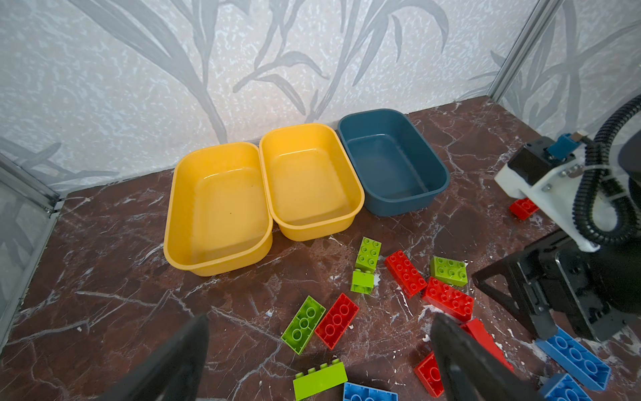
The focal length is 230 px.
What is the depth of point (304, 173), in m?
0.49
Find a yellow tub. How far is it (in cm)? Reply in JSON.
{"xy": [312, 184], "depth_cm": 47.9}
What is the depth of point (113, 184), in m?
0.49
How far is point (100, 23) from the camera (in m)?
0.35
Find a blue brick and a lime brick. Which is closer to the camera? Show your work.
Blue brick: at (571, 350), depth ≈ 29.1 cm
Lime brick: at (448, 270), depth ≈ 35.7 cm
Comparison: 29.1 < 35.7
Closer to the camera: blue brick
